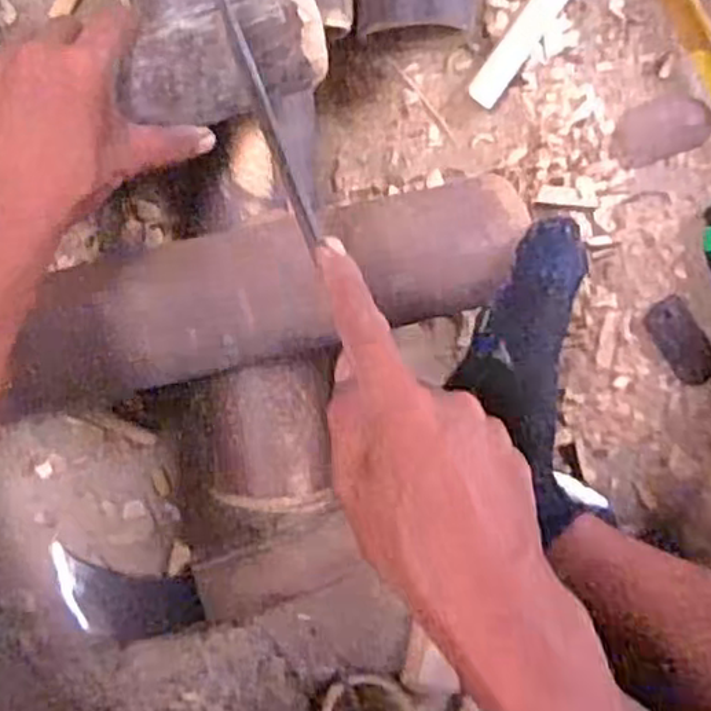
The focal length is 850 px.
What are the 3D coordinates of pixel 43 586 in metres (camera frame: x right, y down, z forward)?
(-0.210, 0.155, 0.562)

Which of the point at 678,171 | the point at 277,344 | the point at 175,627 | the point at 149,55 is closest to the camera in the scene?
the point at 149,55

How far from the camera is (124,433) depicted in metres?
0.56

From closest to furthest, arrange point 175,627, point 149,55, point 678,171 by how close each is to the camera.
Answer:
point 149,55, point 175,627, point 678,171

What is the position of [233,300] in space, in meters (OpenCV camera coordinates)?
(-0.070, -0.032, 0.480)

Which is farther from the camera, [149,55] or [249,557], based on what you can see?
[249,557]

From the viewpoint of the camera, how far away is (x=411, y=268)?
1.658ft

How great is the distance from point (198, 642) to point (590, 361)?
13.56 inches

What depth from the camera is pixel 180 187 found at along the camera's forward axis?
54.5cm

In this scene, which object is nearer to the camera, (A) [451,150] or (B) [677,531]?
(A) [451,150]

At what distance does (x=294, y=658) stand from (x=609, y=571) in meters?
0.22

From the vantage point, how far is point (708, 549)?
0.69 m

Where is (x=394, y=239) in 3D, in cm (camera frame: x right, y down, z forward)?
(2.0, -6.8, 49.9)

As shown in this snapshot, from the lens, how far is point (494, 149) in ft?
2.05

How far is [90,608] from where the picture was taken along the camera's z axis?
57.1 centimetres

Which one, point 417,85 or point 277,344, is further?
point 417,85

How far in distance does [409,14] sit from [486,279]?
17.1cm

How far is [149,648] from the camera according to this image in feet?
1.93

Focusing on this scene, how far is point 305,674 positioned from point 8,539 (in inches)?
8.92

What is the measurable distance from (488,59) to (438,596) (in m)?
0.40

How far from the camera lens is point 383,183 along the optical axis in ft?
2.00

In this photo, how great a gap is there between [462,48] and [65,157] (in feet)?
1.06

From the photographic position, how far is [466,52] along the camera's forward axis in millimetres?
607
